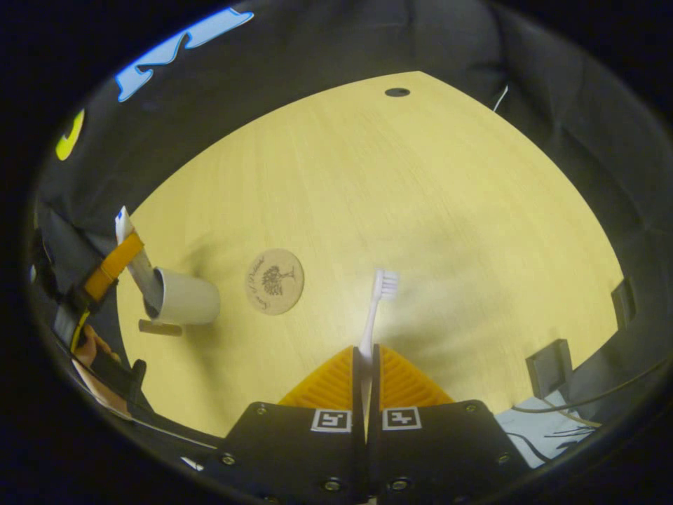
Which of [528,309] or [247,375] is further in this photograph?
[247,375]

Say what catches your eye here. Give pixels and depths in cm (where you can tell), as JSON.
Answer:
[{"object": "toothpaste tube", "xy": [141, 269]}, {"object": "round cork coaster", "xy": [274, 280], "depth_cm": 27.4}, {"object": "wooden desktop", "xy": [420, 210], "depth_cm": 25.8}, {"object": "white cup", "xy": [188, 299], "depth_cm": 23.9}, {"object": "white toothbrush", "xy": [384, 284], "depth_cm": 15.4}]

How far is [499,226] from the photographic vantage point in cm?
22.5

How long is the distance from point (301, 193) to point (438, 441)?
0.329 m

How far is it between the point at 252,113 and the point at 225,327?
59.7cm

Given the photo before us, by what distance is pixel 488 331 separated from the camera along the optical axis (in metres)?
0.187

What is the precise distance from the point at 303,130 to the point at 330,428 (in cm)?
47.7

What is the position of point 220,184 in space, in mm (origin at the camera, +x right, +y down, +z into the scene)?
(-226, -153, 393)

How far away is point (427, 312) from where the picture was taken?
0.704 feet

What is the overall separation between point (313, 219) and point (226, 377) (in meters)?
0.275

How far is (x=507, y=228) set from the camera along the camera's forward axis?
22.1 centimetres

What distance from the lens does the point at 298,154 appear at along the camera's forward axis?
1.175ft

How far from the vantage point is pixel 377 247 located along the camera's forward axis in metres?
0.256

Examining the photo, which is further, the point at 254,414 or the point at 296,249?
the point at 296,249

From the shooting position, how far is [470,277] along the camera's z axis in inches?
8.43

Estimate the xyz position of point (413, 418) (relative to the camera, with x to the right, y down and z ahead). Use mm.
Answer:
(26, 67, 59)

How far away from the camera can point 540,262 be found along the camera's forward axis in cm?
19.2

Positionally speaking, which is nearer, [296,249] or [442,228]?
[442,228]
